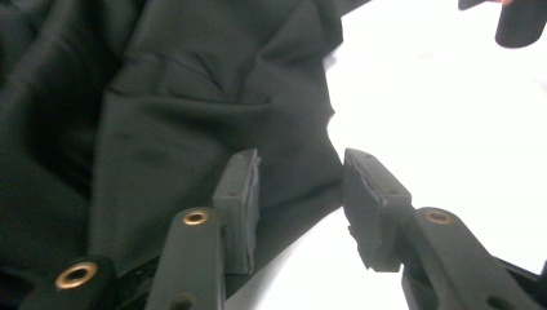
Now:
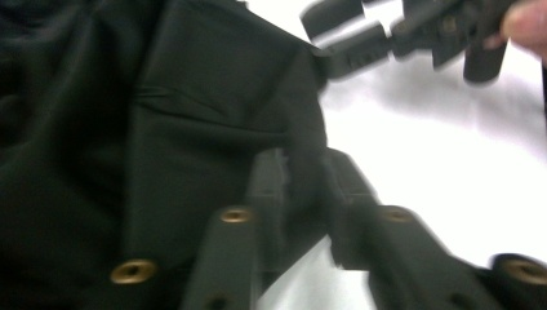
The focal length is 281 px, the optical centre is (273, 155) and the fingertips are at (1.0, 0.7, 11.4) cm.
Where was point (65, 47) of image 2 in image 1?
[46, 11]
